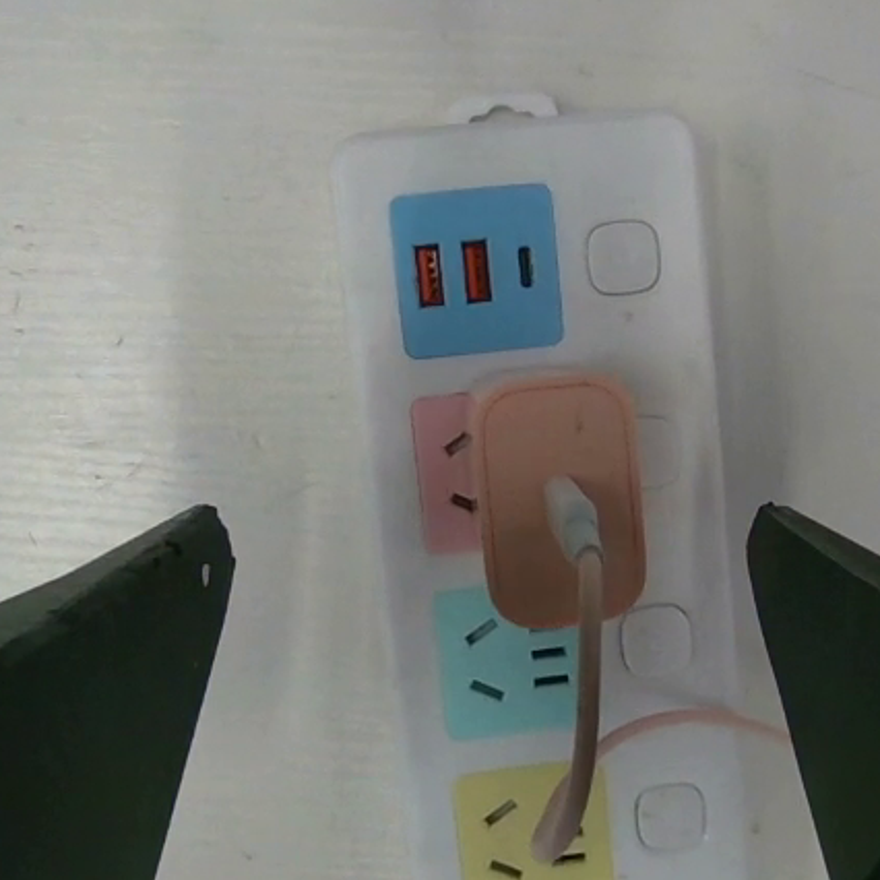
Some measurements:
For someone looking through this camera's viewfinder, is the socket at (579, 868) on their left or right? right
Which is nearer to bumping into the top border of the picture: the plug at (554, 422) or the socket? the plug
